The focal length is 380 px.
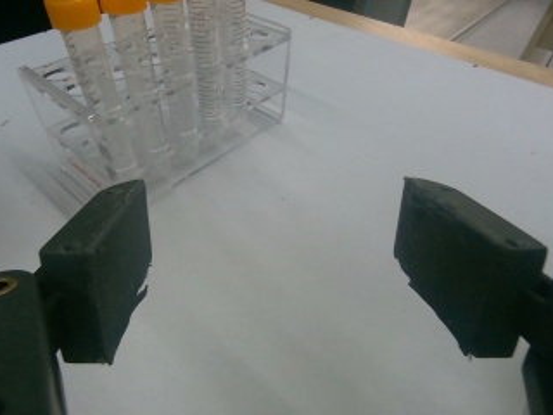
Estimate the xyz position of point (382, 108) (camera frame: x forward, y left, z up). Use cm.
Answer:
(33.2, -9.1, 8.6)

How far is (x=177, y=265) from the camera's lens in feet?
0.675

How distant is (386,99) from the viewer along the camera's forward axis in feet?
1.126

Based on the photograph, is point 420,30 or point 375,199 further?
point 420,30

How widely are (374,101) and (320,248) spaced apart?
0.580ft

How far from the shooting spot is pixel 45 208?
22.9 cm

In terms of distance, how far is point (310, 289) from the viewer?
0.202 meters

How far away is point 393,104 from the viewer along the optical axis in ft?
1.107

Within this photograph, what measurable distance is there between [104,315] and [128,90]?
0.158 metres

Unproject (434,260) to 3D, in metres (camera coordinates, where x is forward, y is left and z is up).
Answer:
(0.090, -0.036, -0.012)

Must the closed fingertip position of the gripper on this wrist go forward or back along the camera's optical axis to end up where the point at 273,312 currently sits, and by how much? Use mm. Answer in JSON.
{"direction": "forward", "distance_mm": 78}

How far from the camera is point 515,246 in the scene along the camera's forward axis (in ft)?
0.245

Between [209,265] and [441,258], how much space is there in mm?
142

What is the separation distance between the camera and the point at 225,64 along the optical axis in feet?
0.762

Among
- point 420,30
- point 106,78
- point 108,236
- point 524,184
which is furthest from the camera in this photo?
point 420,30

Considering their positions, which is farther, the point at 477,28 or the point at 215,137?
the point at 477,28

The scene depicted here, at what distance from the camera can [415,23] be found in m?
2.368

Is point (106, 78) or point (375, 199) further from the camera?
point (375, 199)

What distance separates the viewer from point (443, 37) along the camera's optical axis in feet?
7.366

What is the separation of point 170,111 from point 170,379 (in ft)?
0.473

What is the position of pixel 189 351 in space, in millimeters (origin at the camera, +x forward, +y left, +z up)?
(173, 41, -68)

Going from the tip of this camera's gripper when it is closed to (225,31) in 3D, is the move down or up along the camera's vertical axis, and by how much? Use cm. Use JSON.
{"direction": "up", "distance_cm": 11.3}

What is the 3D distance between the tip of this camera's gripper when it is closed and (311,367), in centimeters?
9.1

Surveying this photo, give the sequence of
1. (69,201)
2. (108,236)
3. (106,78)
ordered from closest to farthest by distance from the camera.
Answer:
(108,236), (106,78), (69,201)

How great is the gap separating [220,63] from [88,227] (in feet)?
0.590

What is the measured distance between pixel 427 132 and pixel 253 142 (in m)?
0.141

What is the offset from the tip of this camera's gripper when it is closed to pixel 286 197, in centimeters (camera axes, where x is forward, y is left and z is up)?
(13.6, -0.6, 1.3)
